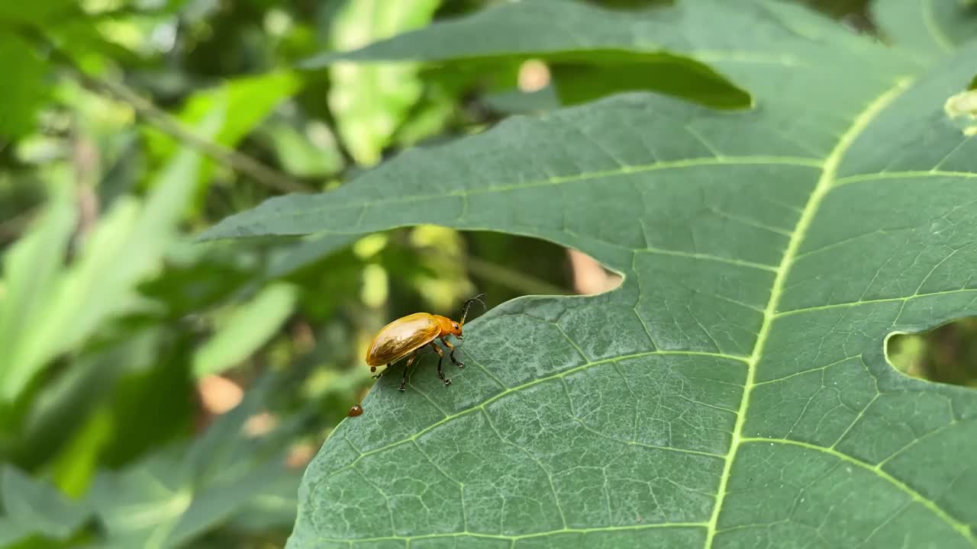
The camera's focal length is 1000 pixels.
Of the background leaf near <245, 330> and pixel <354, 203>, the one with the larger depth is the background leaf near <245, 330>.
From the camera's viewpoint, the closer of pixel <946, 247> and the thin branch near <172, 124> is pixel <946, 247>.
For pixel <553, 139> versus pixel <672, 410>, closer to the camera is pixel <672, 410>.
